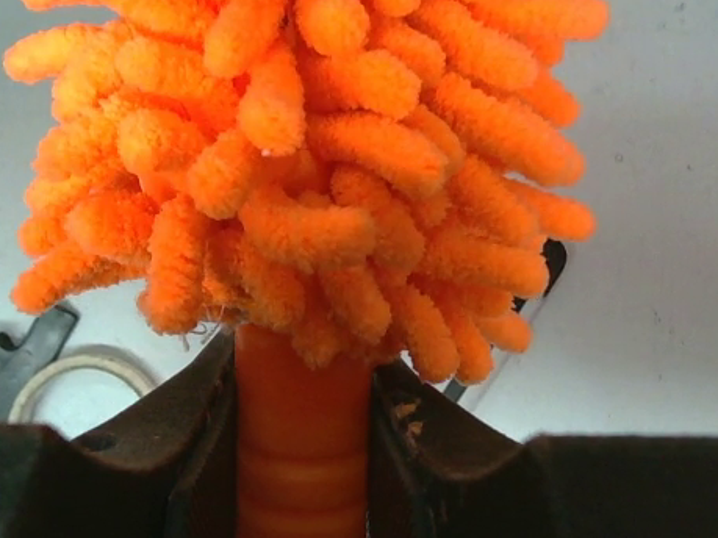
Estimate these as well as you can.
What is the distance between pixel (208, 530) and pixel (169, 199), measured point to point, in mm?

45

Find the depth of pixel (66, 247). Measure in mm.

87

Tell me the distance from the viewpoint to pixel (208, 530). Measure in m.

0.078

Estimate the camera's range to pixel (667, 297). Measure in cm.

34.8

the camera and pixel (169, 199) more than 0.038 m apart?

Yep

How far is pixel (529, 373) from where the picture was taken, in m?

0.346

